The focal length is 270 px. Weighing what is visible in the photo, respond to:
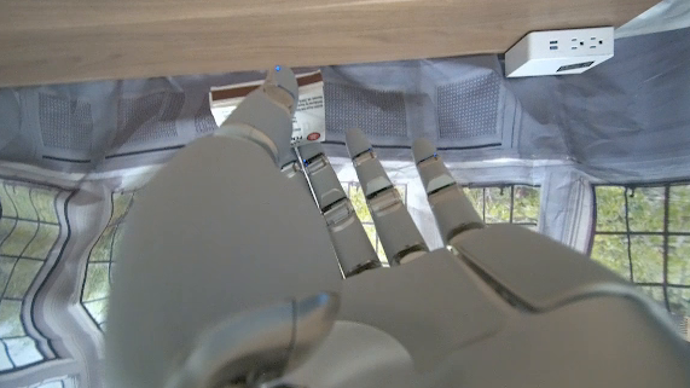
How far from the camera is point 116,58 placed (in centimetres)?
48.2

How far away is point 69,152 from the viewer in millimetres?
564

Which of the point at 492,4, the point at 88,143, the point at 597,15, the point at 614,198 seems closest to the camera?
the point at 492,4

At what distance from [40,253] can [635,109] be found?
1.18 metres

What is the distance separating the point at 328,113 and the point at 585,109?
48.2 cm

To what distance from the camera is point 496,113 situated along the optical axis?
1.761 ft

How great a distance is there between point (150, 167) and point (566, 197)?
79.8 cm

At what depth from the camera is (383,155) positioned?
20.63 inches

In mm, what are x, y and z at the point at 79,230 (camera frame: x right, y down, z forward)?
(-557, 70, 531)

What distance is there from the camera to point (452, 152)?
0.55 meters

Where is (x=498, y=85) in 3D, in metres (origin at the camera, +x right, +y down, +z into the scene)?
(0.286, -0.186, 0.529)

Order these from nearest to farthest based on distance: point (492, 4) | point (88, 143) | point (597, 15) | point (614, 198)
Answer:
point (492, 4)
point (597, 15)
point (614, 198)
point (88, 143)

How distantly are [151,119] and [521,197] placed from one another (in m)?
0.75

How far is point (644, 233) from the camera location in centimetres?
50.0

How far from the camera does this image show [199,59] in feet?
1.66

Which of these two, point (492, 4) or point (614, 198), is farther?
point (614, 198)

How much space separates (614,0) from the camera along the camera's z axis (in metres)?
0.42

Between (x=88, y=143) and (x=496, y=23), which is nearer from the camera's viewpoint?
(x=496, y=23)

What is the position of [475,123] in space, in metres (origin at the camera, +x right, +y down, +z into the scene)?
(0.258, -0.127, 0.556)

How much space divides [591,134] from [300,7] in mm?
553

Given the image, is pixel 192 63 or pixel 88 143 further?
pixel 88 143

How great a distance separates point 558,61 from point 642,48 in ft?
0.55

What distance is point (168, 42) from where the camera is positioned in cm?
44.6
